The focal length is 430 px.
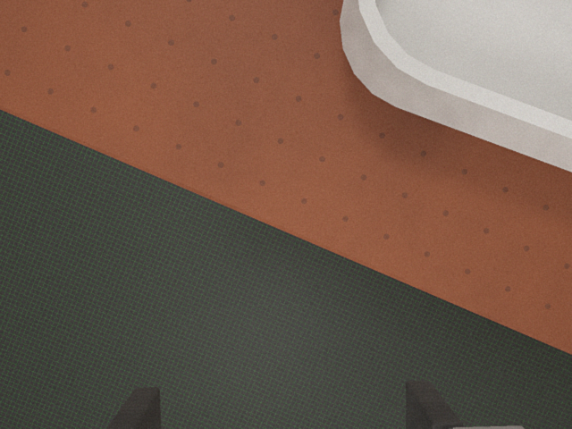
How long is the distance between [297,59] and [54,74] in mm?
121

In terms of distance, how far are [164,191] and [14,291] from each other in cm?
35.3

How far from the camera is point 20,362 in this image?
0.85m

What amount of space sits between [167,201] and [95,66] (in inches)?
25.14

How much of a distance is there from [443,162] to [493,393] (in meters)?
0.82

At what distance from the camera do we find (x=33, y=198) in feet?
2.74

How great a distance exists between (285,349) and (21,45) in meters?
0.74

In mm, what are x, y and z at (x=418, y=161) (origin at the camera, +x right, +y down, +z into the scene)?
(67, -27, 219)

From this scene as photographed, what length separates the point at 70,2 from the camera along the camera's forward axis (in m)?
0.21

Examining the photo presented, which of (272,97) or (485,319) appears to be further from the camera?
(485,319)

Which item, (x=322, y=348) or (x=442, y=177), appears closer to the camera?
(x=442, y=177)

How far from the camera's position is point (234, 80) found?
0.22 metres

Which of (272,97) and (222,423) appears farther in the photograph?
(222,423)

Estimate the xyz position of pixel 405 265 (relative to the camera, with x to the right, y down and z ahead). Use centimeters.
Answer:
(6.1, 2.6, 22.3)

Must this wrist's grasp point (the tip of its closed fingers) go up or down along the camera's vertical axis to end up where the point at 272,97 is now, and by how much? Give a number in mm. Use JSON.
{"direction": "up", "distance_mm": 122}

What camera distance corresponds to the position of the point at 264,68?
0.22 metres

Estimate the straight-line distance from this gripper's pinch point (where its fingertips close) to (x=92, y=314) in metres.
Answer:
0.82

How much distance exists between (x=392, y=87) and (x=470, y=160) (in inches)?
2.39

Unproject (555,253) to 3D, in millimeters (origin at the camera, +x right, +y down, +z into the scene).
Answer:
(139, 20, 223)

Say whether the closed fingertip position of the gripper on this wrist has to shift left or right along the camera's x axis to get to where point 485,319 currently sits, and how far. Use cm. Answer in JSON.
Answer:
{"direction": "right", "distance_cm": 39.6}

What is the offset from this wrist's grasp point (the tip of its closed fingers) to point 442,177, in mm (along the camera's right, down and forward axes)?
(80, -83, 82)

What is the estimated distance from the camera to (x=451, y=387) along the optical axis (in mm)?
865

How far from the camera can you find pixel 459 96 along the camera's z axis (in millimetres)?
171

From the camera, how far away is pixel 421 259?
0.22 meters

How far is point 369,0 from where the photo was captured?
6.65 inches
